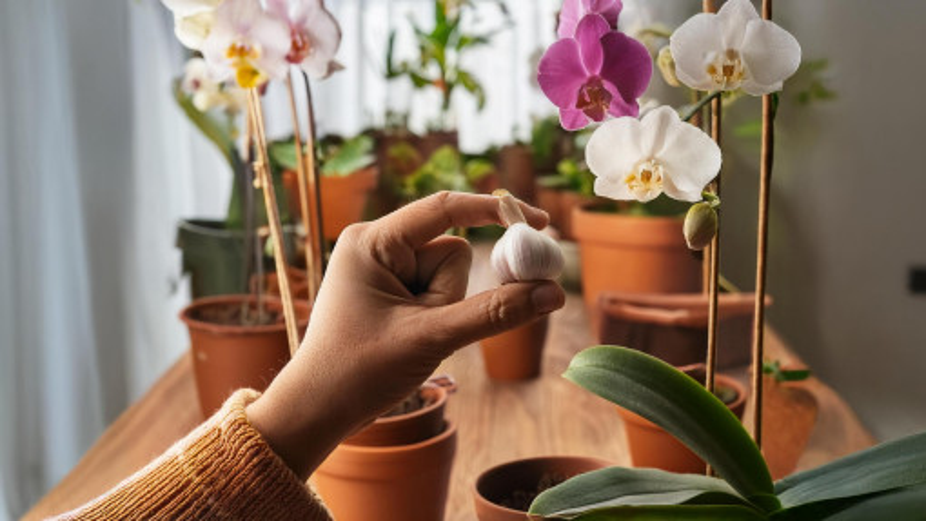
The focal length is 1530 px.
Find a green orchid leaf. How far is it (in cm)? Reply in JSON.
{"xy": [678, 412], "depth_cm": 86.8}
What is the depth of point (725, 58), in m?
0.83
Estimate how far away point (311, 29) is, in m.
1.00
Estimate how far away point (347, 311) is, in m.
0.86
